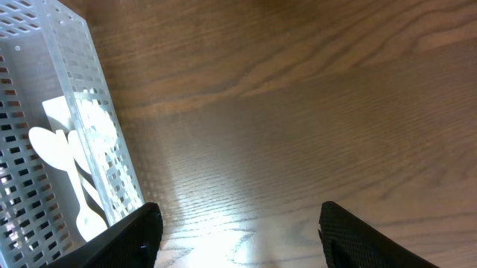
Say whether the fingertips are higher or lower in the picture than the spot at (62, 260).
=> higher
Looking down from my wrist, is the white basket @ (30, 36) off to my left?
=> yes
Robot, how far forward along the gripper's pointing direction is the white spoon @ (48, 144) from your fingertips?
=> approximately 18.6 cm
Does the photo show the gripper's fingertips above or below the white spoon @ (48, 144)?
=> below
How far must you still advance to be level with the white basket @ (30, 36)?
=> approximately 23.8 cm
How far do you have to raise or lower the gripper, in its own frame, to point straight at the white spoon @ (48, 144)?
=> down: 6.2 cm
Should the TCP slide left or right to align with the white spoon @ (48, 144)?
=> left
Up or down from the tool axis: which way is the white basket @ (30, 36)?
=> up
